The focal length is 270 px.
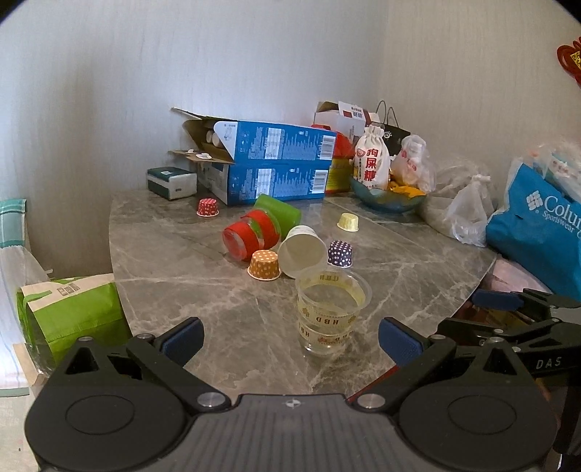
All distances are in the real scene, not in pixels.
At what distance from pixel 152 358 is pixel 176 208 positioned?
1.918 feet

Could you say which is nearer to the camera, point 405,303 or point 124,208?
point 405,303

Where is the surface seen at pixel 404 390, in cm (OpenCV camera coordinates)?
(3.0, 3.5, 6.1)

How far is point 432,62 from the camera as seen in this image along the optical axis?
0.832m

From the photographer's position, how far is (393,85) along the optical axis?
1.026m

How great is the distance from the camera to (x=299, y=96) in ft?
2.901

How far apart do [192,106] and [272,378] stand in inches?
30.54

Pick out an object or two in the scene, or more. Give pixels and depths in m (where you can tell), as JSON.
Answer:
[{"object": "white paper cup", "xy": [303, 250], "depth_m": 0.385}, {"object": "clear plastic cup", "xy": [331, 312]}]

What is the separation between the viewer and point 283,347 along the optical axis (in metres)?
0.283

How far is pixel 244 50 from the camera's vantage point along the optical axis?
676 mm

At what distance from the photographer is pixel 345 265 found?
0.450 metres

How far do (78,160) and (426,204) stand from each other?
1020mm

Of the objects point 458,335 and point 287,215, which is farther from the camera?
point 287,215

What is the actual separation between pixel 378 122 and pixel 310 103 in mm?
315

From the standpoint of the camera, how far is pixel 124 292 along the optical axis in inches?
12.50

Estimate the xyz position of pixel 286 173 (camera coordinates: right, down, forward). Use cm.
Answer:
(-1.1, -22.0, 68.9)

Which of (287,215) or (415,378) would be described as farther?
(287,215)

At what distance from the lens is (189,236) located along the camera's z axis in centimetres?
47.7
